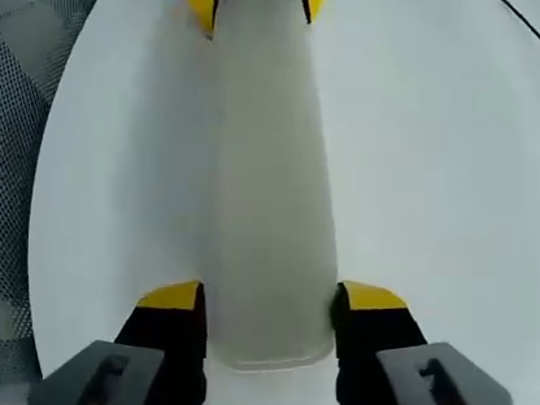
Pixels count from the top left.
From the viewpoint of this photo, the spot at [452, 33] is 19.0 cm away.
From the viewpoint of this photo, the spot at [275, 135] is 11.4 cm away.
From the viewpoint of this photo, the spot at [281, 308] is 10.6 cm away.
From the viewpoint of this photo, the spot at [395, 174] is 15.3 cm away.
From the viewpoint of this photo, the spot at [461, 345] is 13.5 cm away.
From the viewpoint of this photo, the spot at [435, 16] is 19.3 cm away.
